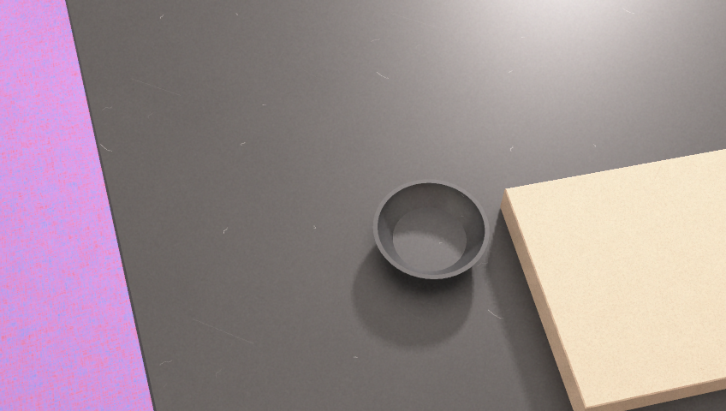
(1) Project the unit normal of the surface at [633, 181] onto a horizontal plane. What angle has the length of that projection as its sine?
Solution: around 0 degrees
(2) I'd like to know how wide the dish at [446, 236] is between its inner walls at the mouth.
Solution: around 72 millimetres
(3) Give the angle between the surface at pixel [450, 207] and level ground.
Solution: around 45 degrees
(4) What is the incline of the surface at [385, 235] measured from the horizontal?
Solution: around 50 degrees
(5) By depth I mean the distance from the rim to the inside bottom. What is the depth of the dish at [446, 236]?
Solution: around 15 millimetres
